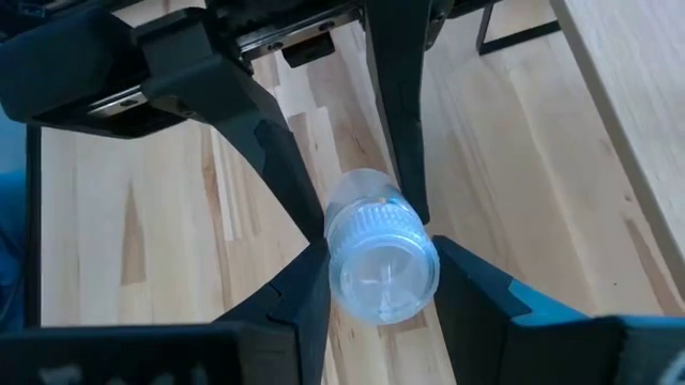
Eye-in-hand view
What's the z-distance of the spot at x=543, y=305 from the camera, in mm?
64 millimetres

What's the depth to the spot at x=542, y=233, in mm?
294 millimetres

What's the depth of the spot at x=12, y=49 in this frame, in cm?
10.0 centimetres

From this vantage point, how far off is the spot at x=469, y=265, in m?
0.084 metres

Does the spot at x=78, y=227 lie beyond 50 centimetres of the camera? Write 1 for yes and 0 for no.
0

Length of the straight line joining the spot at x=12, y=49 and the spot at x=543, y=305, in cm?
15.2 centimetres

